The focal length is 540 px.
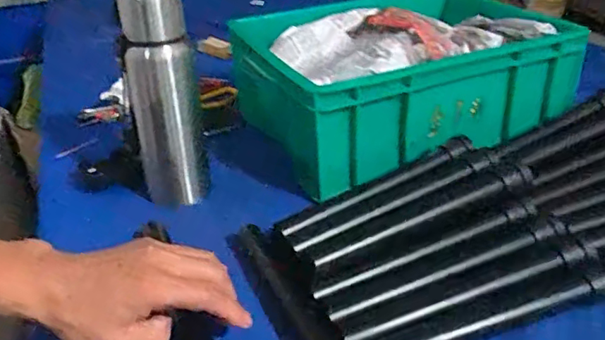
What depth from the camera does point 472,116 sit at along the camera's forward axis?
2.097 feet

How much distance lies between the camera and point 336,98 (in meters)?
0.550

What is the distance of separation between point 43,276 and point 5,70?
1.349m

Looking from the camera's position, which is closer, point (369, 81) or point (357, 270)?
point (357, 270)

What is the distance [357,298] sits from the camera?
0.460 m

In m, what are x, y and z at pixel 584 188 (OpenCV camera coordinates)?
(0.304, 0.019, 0.566)

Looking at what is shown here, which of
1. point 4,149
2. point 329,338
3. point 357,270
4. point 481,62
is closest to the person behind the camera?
point 329,338

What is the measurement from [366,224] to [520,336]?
0.157 metres

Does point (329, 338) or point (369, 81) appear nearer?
point (329, 338)

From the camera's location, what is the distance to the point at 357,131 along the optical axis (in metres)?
0.581

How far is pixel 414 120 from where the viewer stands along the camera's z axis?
611 millimetres

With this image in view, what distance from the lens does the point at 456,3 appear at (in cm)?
82.3

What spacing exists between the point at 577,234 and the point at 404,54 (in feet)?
0.895

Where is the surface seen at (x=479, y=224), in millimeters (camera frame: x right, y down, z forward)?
(173, 51, 521)

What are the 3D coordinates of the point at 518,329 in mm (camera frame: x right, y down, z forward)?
(172, 125, 430)

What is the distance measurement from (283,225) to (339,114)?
0.130 meters

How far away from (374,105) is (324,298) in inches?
8.40

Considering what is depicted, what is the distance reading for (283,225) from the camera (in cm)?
52.0

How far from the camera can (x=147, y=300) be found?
392 mm

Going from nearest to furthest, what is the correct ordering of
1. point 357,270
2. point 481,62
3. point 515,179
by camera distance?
point 357,270 < point 515,179 < point 481,62

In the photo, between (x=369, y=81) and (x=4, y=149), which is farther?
(x=4, y=149)

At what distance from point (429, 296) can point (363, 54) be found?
1.050 feet

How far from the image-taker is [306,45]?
2.453ft
